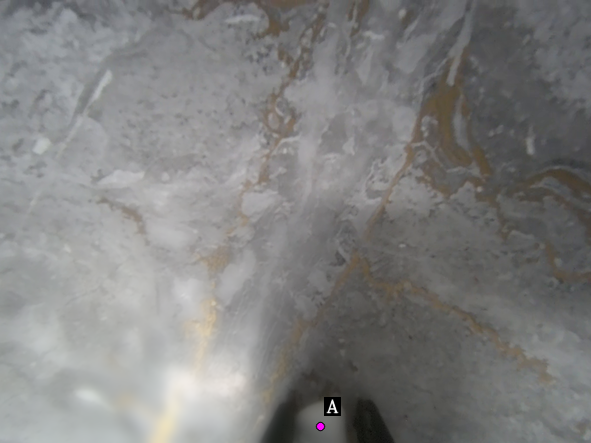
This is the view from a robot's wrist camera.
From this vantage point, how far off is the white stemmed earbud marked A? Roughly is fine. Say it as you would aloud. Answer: nine centimetres
